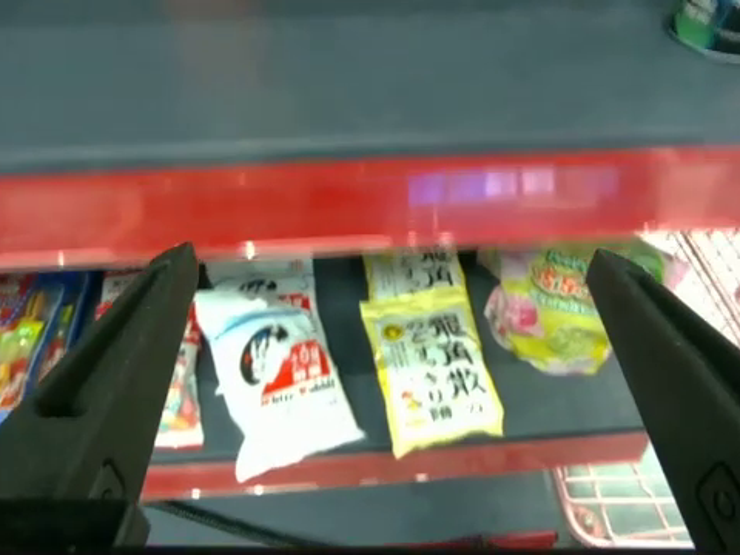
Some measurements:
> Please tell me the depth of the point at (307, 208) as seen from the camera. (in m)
0.209 m
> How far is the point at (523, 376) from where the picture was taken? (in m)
0.587 m
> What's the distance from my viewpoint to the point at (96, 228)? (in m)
0.205 m
